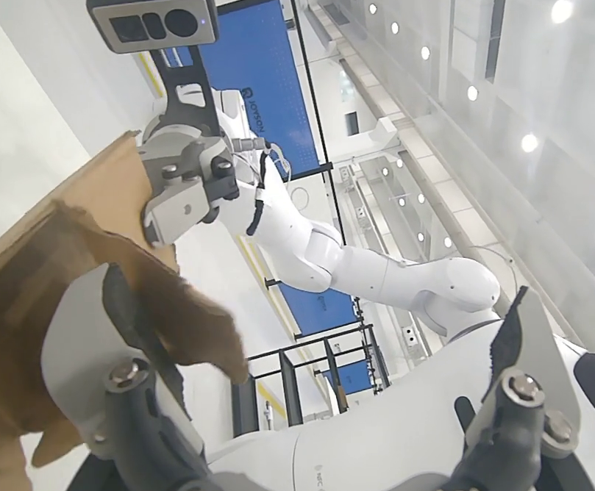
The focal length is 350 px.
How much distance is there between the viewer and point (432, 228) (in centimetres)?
612.3

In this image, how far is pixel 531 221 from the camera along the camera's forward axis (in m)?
4.58

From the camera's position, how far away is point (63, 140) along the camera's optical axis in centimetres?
53.6

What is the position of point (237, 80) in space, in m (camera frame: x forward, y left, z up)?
(2.939, 0.477, 1.314)

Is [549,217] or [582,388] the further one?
[549,217]

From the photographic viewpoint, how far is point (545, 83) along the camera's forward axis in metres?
3.87

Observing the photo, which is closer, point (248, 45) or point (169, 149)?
point (169, 149)

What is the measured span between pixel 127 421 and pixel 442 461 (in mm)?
437

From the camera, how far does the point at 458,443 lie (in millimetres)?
384

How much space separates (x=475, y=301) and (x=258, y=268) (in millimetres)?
3893

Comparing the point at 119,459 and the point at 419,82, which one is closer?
the point at 119,459

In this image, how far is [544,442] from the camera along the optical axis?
0.07 metres

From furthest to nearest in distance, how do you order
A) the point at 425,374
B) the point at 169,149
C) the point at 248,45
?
the point at 248,45 > the point at 425,374 > the point at 169,149

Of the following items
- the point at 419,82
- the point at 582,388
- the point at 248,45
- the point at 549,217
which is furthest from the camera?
the point at 419,82

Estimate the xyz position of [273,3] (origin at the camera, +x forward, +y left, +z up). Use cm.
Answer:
(259.8, 16.6, 172.1)

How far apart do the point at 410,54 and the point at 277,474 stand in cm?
694.7

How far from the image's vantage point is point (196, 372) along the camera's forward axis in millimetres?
2058

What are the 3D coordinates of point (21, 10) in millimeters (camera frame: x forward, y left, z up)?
(1533, 1148, 978)

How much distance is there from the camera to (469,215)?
547.6cm

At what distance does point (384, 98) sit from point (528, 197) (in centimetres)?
334.5

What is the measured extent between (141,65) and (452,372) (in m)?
3.01

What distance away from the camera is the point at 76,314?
92 mm

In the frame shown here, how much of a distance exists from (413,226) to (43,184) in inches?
250.42
